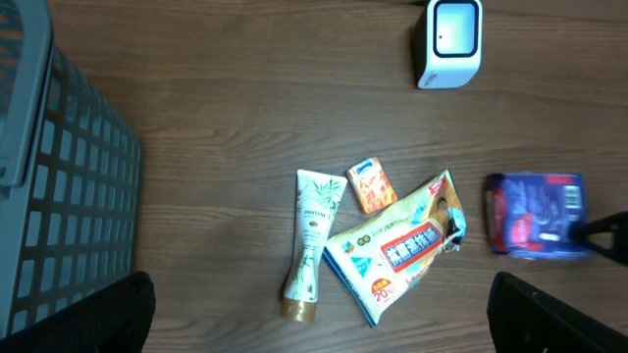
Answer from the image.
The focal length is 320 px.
> Is the robot hand farther right than the orange box at (367,176)?
no
> camera frame: the location of the white Pantene tube at (319,186) relative to the orange box at (367,176), as left/right, up/down, forward/back distances? Measure in millimeters.
left by 73 millimeters; down by 16 millimeters; back by 3 millimeters
